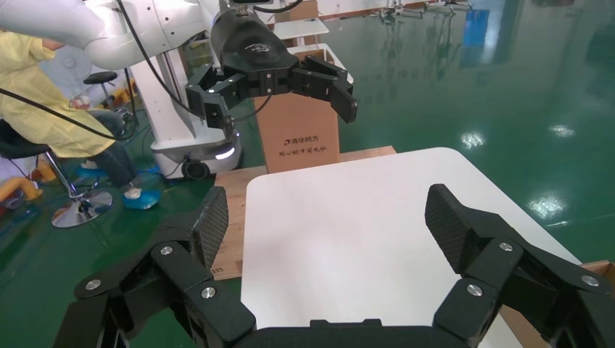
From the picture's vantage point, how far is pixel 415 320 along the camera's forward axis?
0.471 metres
